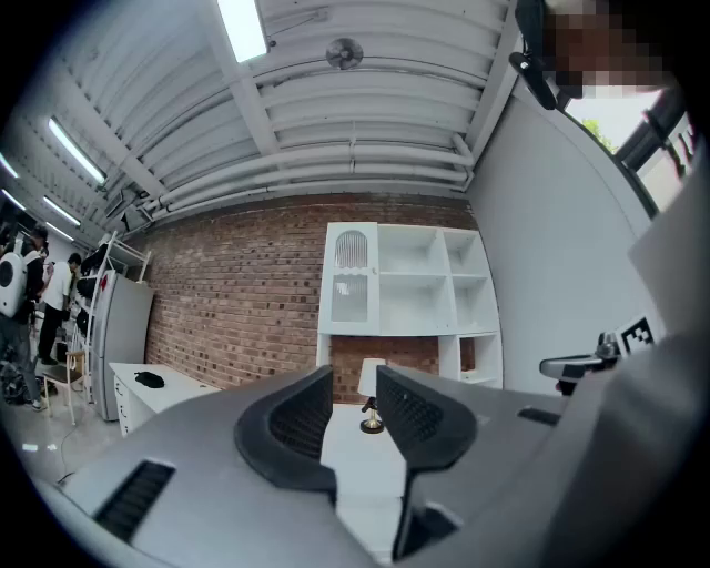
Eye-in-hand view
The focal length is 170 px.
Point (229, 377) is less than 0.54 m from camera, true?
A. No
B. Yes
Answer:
A. No
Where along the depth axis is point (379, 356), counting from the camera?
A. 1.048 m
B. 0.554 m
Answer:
A. 1.048 m
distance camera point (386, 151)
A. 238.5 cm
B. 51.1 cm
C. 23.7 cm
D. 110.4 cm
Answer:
D. 110.4 cm
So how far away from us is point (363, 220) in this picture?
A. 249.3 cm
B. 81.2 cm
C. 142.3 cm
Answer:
C. 142.3 cm
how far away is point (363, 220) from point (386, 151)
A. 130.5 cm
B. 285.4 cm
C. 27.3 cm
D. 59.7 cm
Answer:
D. 59.7 cm
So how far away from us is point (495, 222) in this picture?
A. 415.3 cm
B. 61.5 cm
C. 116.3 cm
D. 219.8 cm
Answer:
C. 116.3 cm
